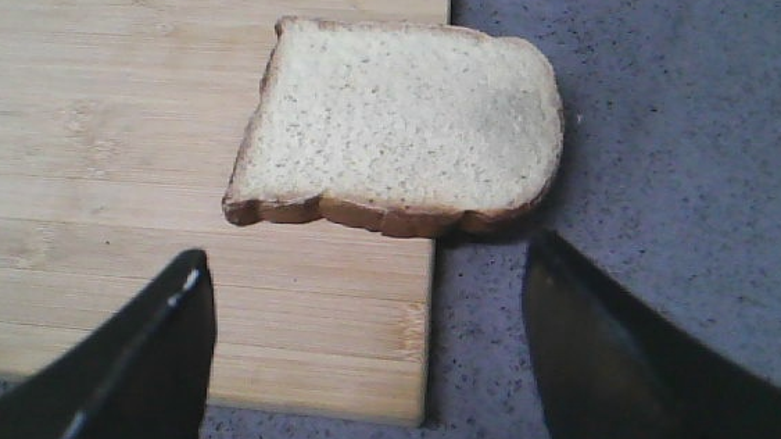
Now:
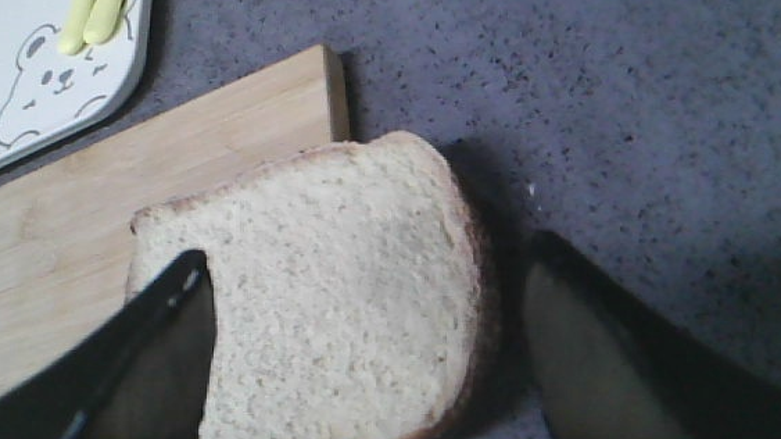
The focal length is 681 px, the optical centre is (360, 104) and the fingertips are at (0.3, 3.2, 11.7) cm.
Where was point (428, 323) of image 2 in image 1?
[519, 155]
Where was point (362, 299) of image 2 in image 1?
[472, 128]
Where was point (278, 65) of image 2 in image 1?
out of view
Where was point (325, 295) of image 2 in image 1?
[443, 117]
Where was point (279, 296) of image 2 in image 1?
[406, 107]
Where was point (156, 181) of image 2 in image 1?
[280, 6]
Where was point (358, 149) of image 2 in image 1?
[486, 38]
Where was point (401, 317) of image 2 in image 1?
[500, 146]
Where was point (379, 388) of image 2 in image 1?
[476, 180]
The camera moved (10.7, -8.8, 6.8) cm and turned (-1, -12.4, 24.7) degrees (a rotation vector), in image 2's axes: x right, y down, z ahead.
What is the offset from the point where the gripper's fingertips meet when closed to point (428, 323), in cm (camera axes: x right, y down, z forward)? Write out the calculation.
Match in image 1: (519, 155)
Lens distortion: small
With the camera's turn undone = (519, 155) rotated by (1, 12.4, -24.7) degrees = (686, 37)
Disparity in y = 37 - 323 = -286 px
Pixels from centre = 37 - 104 = -67 px
Depth = (focal length × move down - pixels from centre × move ahead) / disparity = (681 × (-8.8) - (-67) × 6.8) / (-286) = (-5992.8 - (-455.6)) / (-286) = -5537.2 / (-286) = 19.4 cm
Right of the camera = (x - centre x) × depth / focal length = (428 - 360) × 19.4 / 681 = 1.9 cm
Down from the camera = (y - centre y) × depth / focal length = (323 - 104) × 19.4 / 681 = 6.2 cm
Offset = (right, down, depth) - fingertips = (1.9, 6.2, 19.4) - (0.3, 3.2, 11.7) = (1.6, 3.0, 7.7) cm
Would the fingertips close on that exact spot? no
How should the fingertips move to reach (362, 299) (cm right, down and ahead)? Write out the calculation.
Match in image 1: (472, 128)
Lens distortion: small
With the camera's turn undone = (472, 128) rotated by (1, 12.4, -24.7) degrees = (624, 33)
Disparity in y = 33 - 299 = -266 px
Pixels from centre = 33 - 104 = -71 px
Depth = (focal length × move down - pixels from centre × move ahead) / disparity = (681 × (-8.8) - (-71) × 6.8) / (-266) = (-5992.8 - (-482.8)) / (-266) = -5510 / (-266) = 20.7 cm
Right of the camera = (x - centre x) × depth / focal length = (362 - 360) × 20.7 / 681 = 0.1 cm
Down from the camera = (y - centre y) × depth / focal length = (299 - 104) × 20.7 / 681 = 5.9 cm
Offset = (right, down, depth) - fingertips = (0.1, 5.9, 20.7) - (0.3, 3.2, 11.7) = (-0.2, 2.7, 9.0) cm
Would the fingertips close on that exact spot? no
